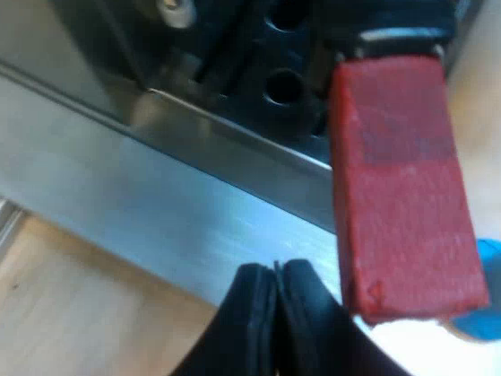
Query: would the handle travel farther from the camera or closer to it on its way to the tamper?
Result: farther
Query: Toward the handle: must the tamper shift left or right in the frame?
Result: left
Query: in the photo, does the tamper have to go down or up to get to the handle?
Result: up
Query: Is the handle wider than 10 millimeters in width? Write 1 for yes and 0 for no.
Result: 1
